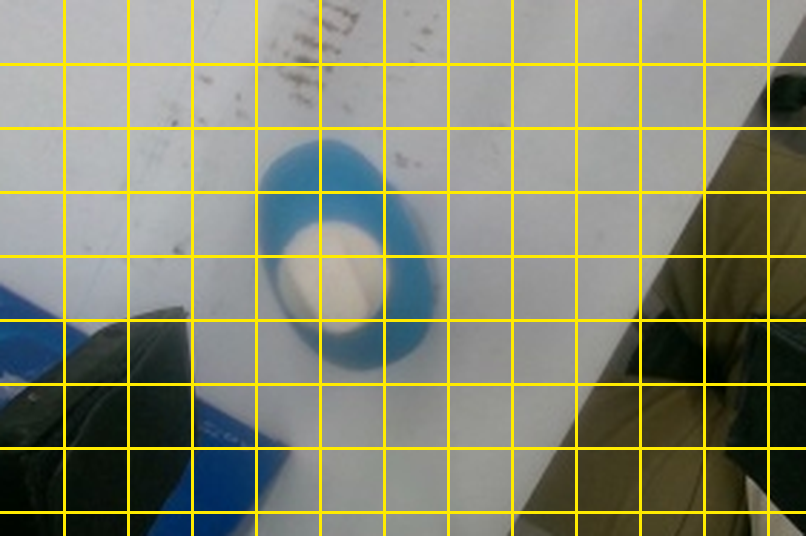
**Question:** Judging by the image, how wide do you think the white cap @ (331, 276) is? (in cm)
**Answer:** about 3.1 centimetres

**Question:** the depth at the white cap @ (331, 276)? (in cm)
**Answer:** about 17.5 centimetres

